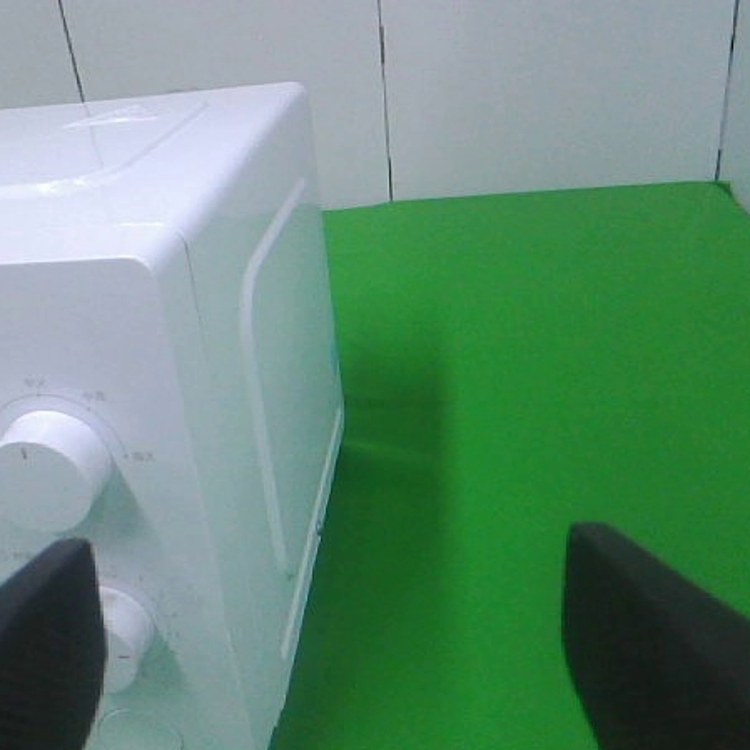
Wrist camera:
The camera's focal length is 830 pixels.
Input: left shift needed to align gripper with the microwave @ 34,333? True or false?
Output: True
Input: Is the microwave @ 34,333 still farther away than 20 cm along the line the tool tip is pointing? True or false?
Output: False
